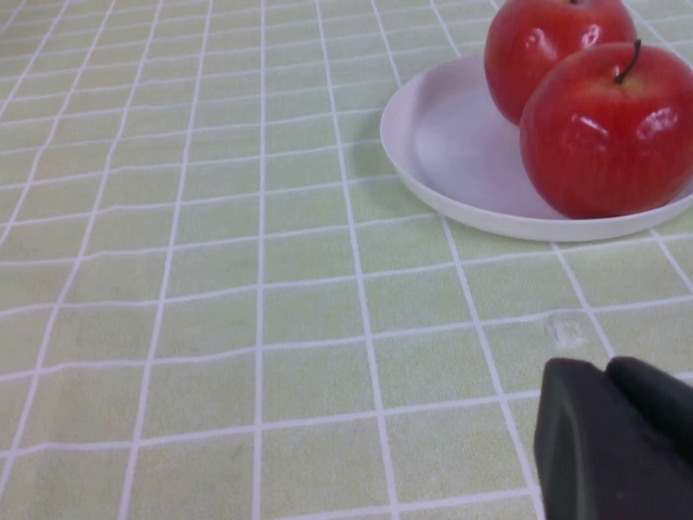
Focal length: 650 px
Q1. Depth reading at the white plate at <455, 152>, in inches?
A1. 15.2

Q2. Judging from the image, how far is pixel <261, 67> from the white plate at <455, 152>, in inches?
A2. 7.8

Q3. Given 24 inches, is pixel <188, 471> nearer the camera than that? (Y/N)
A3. Y

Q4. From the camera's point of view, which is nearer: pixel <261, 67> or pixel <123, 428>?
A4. pixel <123, 428>

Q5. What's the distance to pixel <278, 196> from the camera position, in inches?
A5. 14.8

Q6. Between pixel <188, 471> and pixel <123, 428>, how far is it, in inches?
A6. 1.5

